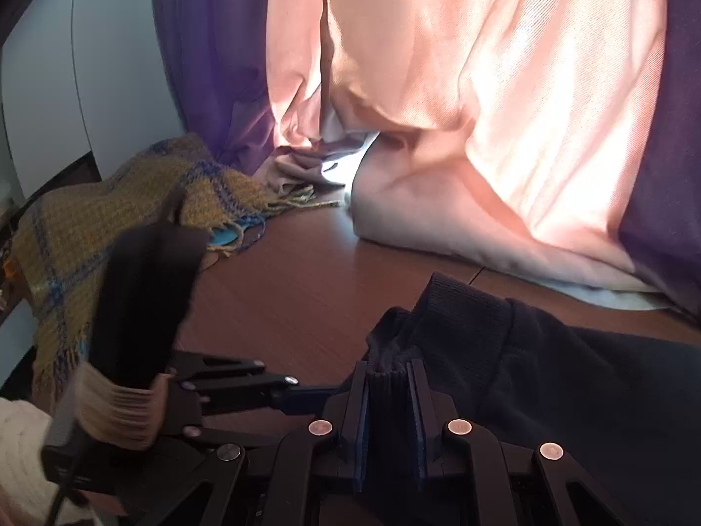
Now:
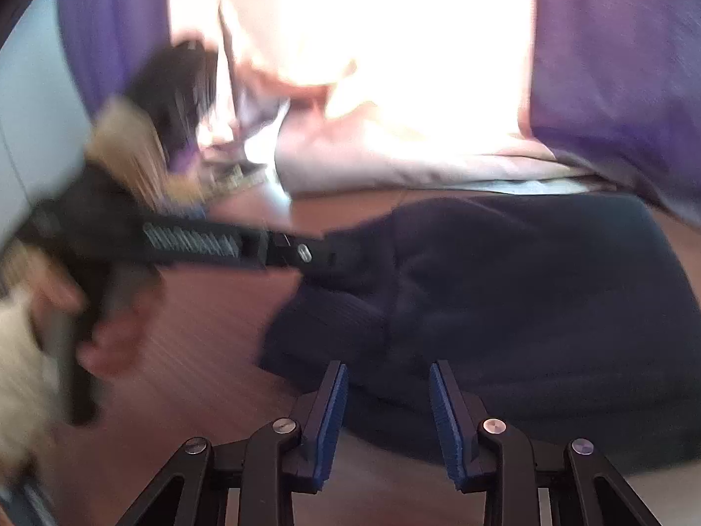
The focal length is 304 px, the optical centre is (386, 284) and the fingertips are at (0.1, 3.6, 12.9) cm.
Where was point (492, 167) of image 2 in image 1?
[572, 268]
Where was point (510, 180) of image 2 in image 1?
[585, 285]
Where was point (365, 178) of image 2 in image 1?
[443, 245]
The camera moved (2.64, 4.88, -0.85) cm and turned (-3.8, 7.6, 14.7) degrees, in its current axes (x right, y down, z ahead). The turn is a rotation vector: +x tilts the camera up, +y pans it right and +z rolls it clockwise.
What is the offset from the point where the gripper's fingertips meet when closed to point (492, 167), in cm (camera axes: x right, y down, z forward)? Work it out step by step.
Match in image 1: (572, 268)
Lens distortion: too large to triangulate
Depth by eye ≈ 29.9 cm
Right of the camera ≈ 11.5 cm
Down from the camera ≈ -12.7 cm
Offset = (right, down, depth) − fingertips = (11.5, -12.7, 29.9) − (0.1, 3.6, 12.9) = (11.4, -16.3, 17.0) cm
Between the fingers? no
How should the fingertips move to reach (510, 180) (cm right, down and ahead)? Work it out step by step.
Match in image 1: (585, 285)
Lens distortion: too large to triangulate
Depth by eye ≈ 30.3 cm
Right of the camera ≈ 13.7 cm
Down from the camera ≈ -11.5 cm
Offset = (right, down, depth) − fingertips = (13.7, -11.5, 30.3) − (0.1, 3.6, 12.9) = (13.6, -15.1, 17.4) cm
Between the fingers? no
